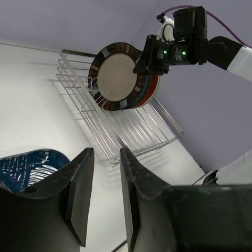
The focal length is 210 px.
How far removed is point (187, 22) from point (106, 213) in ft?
1.52

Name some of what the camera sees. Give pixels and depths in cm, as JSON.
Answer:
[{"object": "rack", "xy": [139, 131], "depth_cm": 77.2}]

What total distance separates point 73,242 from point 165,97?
92.8cm

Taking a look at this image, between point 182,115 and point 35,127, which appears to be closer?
point 35,127

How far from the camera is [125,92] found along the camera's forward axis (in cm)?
66.0

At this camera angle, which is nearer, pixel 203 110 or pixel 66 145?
pixel 66 145

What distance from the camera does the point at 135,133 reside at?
2.453 feet

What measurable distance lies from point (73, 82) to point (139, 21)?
47.7 cm

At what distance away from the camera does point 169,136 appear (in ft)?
2.89

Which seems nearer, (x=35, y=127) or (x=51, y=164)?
(x=51, y=164)

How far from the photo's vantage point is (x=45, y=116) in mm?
554

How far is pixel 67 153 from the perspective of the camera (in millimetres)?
517

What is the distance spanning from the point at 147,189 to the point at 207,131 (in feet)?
2.80

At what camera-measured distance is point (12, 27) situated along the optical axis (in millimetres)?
657

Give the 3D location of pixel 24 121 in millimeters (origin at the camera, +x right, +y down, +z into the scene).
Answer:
(-257, -13, 504)

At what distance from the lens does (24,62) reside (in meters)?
0.66

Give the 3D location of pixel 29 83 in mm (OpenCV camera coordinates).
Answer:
(-292, -127, 602)

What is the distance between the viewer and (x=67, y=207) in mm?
70
